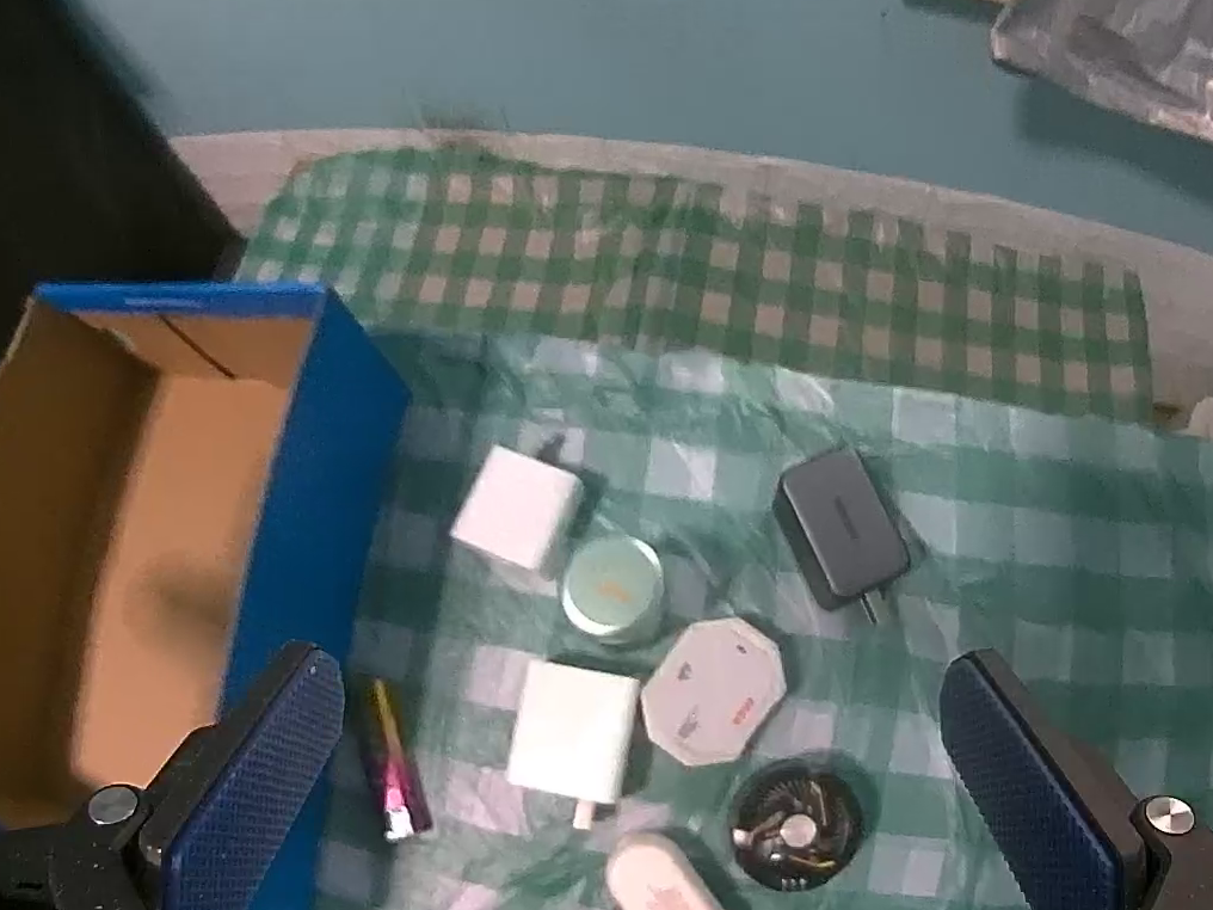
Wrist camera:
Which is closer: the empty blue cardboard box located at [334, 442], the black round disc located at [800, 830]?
Going with the black round disc.

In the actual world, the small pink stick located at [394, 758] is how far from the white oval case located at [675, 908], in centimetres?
Approximately 15.2cm.

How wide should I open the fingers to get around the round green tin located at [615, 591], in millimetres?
Around 42mm, I'd say.

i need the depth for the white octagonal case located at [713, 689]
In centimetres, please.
31.6cm, roughly.

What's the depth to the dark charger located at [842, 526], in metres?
About 0.321m.

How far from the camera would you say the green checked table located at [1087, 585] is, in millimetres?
Around 332mm.

